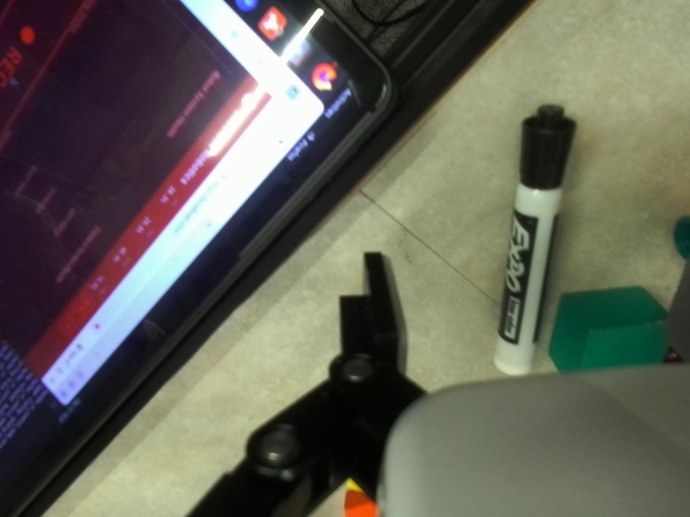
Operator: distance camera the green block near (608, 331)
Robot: 0.218 metres.
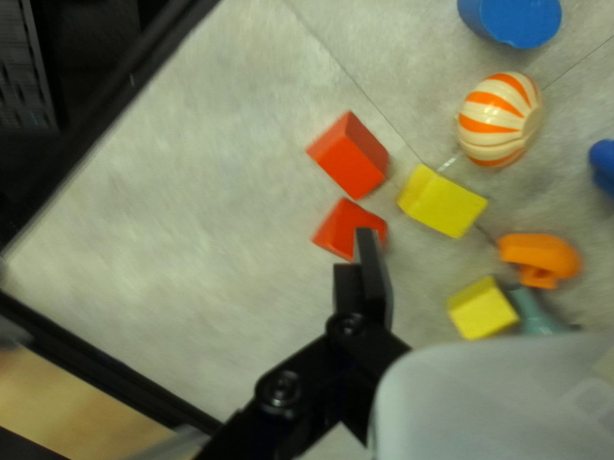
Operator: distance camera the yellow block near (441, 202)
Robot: 0.287 metres.
